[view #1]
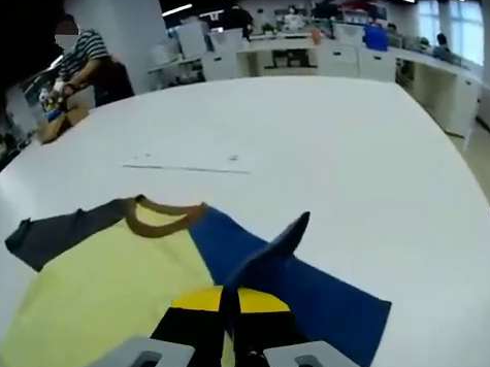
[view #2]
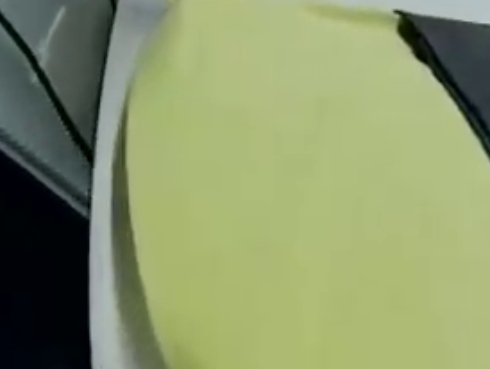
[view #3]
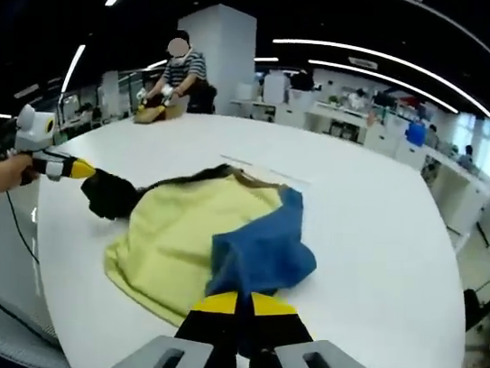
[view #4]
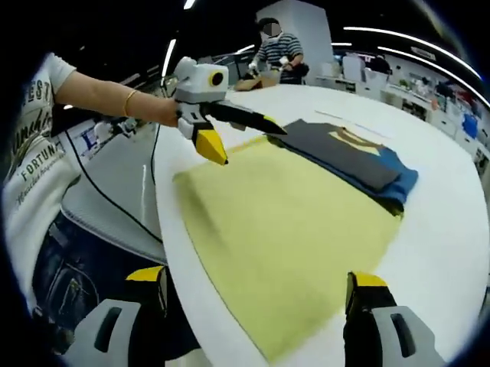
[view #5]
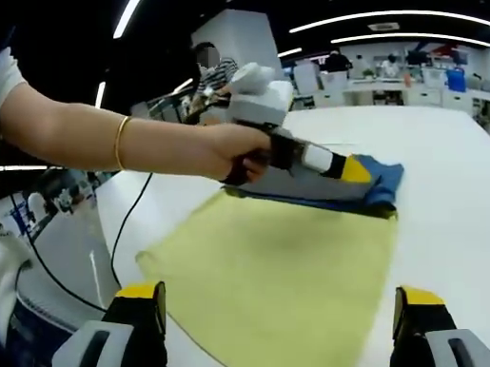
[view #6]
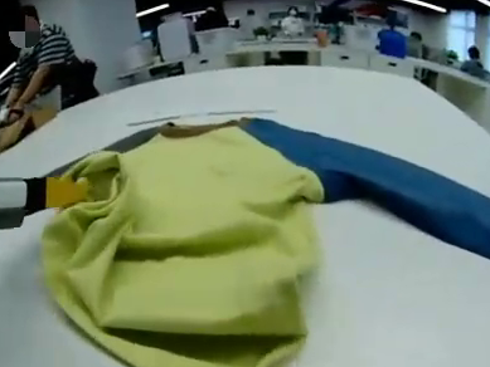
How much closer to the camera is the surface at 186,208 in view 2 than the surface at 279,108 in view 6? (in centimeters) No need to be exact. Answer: 26 cm
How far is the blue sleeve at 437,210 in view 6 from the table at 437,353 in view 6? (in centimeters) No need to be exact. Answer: 12 cm
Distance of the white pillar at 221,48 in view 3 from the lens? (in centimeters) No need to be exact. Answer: 233 cm
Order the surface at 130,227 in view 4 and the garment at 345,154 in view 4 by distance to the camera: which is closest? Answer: the surface at 130,227 in view 4
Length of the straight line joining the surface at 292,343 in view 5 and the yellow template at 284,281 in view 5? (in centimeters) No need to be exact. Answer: 7 cm
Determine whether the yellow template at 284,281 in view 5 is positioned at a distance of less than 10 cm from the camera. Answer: nope
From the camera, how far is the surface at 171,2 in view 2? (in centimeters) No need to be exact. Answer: 33 cm
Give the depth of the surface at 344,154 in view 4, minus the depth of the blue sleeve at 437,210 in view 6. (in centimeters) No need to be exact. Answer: 10 cm
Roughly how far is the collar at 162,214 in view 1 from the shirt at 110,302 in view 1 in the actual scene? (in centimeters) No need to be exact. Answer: 14 cm
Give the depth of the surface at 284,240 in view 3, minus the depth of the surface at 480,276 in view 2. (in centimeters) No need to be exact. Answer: 7 cm
